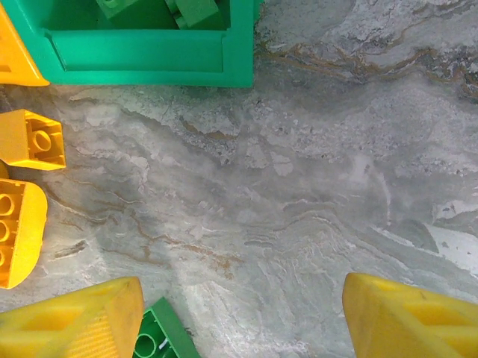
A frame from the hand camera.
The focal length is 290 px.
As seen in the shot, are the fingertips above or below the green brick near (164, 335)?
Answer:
above
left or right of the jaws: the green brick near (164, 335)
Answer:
left
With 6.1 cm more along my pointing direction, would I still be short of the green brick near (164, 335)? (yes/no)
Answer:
no
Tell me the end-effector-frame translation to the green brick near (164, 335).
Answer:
4.5 cm to the left, 8.4 cm down, 4.5 cm forward
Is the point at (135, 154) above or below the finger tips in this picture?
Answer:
above
